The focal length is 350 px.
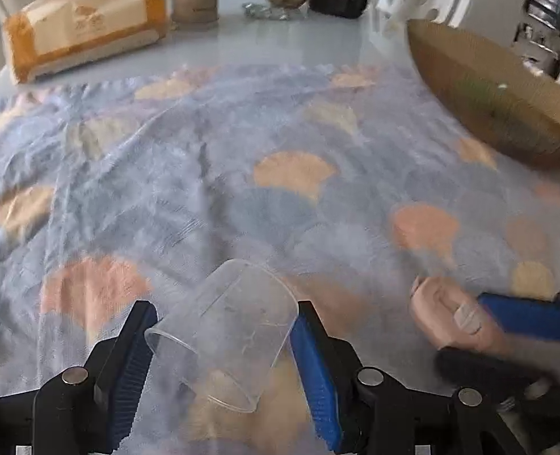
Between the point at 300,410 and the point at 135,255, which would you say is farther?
the point at 135,255

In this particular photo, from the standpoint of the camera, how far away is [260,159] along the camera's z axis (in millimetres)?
225

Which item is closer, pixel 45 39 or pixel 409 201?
pixel 409 201

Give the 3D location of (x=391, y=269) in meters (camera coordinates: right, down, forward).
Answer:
(0.060, 0.022, 0.179)

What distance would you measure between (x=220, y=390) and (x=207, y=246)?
7.7 centimetres

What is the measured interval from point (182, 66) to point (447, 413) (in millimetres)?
355

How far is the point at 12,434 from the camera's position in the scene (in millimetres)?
54

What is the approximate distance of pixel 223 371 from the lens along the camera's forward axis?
0.113 metres

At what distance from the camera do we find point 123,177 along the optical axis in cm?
19.5

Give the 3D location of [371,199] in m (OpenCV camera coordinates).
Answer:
(0.059, -0.017, 0.215)

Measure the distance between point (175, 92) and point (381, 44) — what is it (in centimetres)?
36.6

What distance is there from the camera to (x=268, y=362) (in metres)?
0.119

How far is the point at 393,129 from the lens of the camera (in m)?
0.283

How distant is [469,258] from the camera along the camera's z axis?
0.193 metres

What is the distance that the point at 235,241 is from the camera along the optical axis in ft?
0.577

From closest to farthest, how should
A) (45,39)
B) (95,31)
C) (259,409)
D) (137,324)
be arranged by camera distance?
(137,324) < (259,409) < (45,39) < (95,31)

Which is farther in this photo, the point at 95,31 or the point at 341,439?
the point at 95,31

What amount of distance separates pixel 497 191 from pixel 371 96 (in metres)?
0.150

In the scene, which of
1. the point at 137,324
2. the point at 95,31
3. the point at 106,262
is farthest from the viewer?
the point at 95,31

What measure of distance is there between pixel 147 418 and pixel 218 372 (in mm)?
35

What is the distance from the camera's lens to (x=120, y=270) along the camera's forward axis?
153 mm

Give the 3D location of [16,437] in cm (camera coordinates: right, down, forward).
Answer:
(-6.0, 5.2, 5.4)

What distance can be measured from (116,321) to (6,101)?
27.6cm
